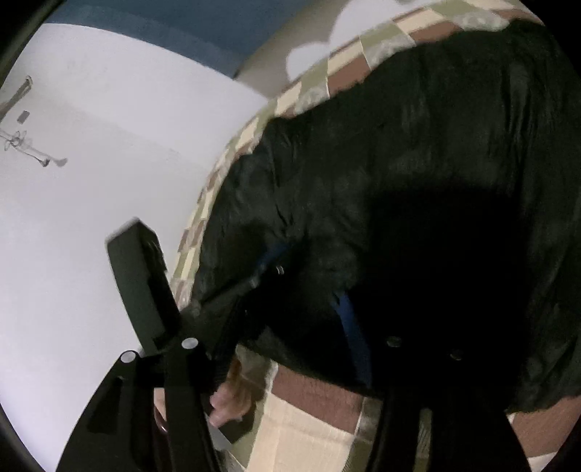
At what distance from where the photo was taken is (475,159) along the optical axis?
0.377 feet

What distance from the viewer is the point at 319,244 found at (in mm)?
204

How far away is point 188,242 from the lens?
0.814 meters

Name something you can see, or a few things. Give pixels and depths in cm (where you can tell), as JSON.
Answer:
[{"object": "jacket", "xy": [435, 145]}, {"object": "quilt", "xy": [309, 428], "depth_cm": 14.0}, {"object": "white wall", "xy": [91, 181]}]

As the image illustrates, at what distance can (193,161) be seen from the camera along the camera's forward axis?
3.426 feet

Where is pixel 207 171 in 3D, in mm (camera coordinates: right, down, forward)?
(-459, -396, 1098)

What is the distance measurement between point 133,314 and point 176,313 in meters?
0.034

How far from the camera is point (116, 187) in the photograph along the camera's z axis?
2.559 feet

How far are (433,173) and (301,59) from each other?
0.640 m

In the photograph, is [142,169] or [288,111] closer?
[288,111]

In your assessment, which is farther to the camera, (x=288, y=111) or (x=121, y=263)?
(x=288, y=111)

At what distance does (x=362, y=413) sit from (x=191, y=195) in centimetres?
112.6

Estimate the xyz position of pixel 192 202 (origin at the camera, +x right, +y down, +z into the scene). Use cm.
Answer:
(-50.1, -21.0, 102.3)

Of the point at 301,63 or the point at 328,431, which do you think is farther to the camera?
the point at 301,63

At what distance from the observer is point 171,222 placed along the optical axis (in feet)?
3.098

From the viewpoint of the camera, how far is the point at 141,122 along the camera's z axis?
771mm

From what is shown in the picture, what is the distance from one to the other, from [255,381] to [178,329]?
12.9 centimetres

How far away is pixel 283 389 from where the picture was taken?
183mm
